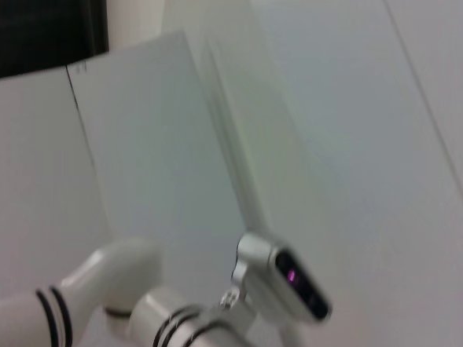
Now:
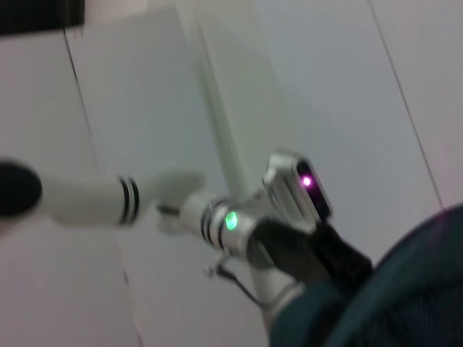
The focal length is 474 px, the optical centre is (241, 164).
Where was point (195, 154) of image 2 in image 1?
[210, 198]
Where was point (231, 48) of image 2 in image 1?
[244, 80]
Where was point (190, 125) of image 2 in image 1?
[204, 165]
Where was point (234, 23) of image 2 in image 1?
[245, 54]
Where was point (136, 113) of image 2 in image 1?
[145, 154]
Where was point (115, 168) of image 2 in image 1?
[123, 216]
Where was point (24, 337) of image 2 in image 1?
out of view
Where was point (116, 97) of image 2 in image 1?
[123, 137]
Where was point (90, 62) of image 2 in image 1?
[94, 99]
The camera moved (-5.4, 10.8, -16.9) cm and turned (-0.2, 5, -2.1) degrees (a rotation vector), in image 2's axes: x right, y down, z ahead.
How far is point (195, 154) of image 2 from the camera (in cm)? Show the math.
Same point in image 1: (210, 198)
Lens distortion: small
Corrected for the turn = (210, 198) rotated by (0.2, -5, 2.1) degrees = (167, 195)
Shift in y = 195 - 154 = 41 px
Pixels from centre = 195 - 164 = 31 px
Depth = (focal length * move down - pixels from centre * move ahead) / shift = (474 * 10.8 - 31 * (-16.9)) / 41 = (5119.2 - (-523.9)) / 41 = 5643.1 / 41 = 137.6 cm
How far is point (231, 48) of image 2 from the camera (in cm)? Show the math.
Same point in image 1: (244, 80)
Lens distortion: small
Corrected for the turn = (244, 80) rotated by (0.2, -5, 2.1) degrees = (206, 77)
Shift in y = 77 - 48 = 29 px
Pixels from centre = 77 - 164 = -87 px
Depth = (focal length * move down - pixels from centre * move ahead) / shift = (474 * 10.8 - (-87) * (-16.9)) / 29 = (5119.2 - 1470.3) / 29 = 3648.9 / 29 = 125.8 cm
